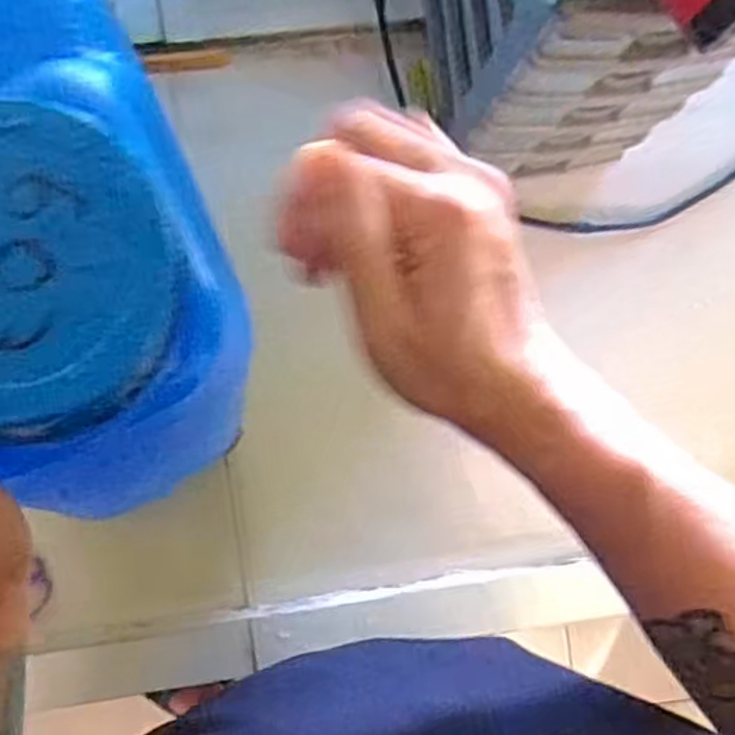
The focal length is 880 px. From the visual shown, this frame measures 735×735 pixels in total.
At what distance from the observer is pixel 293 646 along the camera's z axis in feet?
2.256

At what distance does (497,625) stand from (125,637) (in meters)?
0.308

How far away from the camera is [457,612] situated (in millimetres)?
708

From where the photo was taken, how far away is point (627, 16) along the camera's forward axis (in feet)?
1.830

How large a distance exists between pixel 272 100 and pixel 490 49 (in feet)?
0.650

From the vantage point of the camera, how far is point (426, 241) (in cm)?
30.1

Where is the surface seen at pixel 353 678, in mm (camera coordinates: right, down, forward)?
(-8, 162, 431)

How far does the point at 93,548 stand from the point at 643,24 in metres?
0.531

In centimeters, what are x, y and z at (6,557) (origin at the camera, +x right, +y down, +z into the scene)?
(-14.3, 7.7, 33.1)

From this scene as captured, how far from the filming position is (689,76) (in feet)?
2.125

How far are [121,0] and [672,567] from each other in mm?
651

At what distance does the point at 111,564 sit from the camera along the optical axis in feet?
2.288

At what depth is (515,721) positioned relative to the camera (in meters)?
0.344

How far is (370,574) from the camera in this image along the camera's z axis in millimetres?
726

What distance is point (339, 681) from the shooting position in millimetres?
429

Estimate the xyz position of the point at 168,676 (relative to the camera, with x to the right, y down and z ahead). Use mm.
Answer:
(-162, 253, 669)
